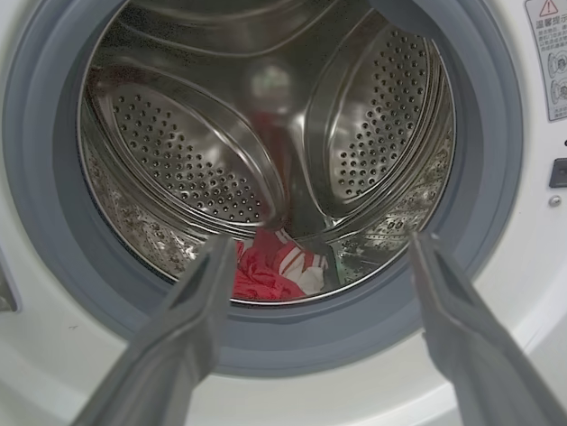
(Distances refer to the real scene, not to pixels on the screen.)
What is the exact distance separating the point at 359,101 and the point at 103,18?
1.538ft

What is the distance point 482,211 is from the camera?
0.313 meters

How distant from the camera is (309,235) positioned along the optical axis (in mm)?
756

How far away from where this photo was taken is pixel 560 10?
9.97 inches

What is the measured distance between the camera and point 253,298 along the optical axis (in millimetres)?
461

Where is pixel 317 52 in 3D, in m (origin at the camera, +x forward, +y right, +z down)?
(0.634, 0.049, -0.228)

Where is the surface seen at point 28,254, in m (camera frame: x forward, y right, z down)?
(0.322, -0.175, 0.029)

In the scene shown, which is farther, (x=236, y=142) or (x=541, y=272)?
(x=236, y=142)

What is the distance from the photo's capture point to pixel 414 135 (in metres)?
0.695

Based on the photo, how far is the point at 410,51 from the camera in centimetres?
64.7

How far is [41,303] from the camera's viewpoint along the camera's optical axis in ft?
1.118

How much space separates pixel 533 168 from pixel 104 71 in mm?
576

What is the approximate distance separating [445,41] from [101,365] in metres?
0.356

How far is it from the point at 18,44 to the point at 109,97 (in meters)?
0.424

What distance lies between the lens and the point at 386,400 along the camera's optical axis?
394 mm

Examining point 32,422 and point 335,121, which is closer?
point 32,422

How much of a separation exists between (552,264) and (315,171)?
0.433m

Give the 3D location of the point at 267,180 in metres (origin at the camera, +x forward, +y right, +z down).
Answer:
(0.723, -0.026, -0.051)

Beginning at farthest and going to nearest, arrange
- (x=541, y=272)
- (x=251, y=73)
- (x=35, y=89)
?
(x=251, y=73) → (x=541, y=272) → (x=35, y=89)

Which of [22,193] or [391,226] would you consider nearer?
[22,193]

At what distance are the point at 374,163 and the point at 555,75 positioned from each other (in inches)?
17.61

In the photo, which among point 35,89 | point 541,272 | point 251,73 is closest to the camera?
point 35,89

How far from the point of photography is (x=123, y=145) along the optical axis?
2.281 ft
